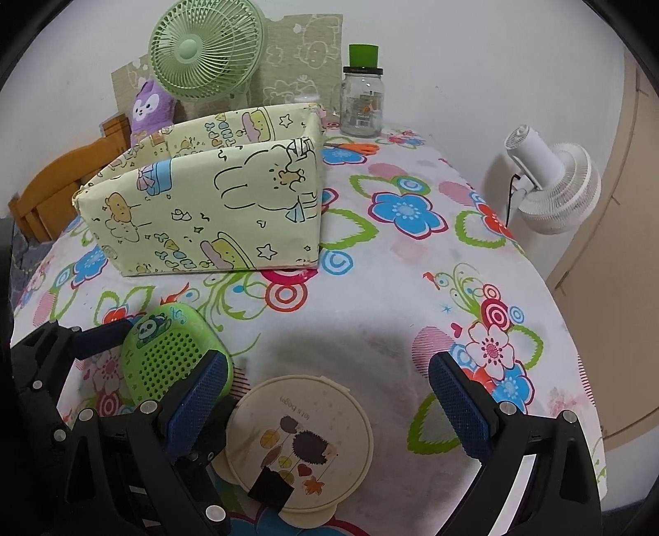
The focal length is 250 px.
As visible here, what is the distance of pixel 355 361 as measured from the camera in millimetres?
141

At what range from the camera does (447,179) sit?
0.303 metres

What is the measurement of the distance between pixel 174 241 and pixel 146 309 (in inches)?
2.48

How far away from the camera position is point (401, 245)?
207 mm

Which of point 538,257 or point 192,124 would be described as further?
point 538,257

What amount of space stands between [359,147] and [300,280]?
11.75 inches

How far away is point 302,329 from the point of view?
0.156m

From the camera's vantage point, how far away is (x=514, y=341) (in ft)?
0.466

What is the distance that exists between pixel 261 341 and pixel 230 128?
22.5 cm

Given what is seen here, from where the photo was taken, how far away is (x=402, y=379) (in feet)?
0.435

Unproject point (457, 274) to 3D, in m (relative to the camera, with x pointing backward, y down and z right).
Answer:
(-0.185, -0.007, 0.104)

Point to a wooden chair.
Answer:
(49,194)

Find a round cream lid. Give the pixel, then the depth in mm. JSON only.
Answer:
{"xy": [301, 441], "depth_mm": 105}

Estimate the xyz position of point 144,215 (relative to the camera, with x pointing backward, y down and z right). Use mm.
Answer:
(-133, -45, -123)

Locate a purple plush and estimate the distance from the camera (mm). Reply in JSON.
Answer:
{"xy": [150, 106], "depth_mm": 351}

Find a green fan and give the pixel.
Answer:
[206,49]

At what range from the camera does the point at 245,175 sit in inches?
4.88

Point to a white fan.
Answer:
(551,181)

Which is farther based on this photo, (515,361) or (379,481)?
(515,361)

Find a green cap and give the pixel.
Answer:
[363, 56]

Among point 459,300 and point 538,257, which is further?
point 538,257

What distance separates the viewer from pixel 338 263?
0.633 ft

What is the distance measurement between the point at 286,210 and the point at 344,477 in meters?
0.147
